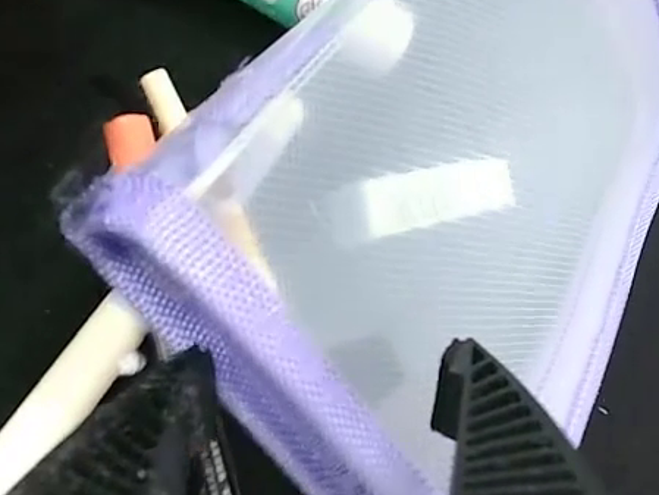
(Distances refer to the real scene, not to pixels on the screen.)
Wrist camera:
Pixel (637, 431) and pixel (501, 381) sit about 16.1 centimetres from each other.
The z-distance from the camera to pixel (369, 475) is 12.6 centimetres.
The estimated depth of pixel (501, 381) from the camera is 11.7 centimetres.
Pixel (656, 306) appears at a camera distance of 27.0 centimetres.
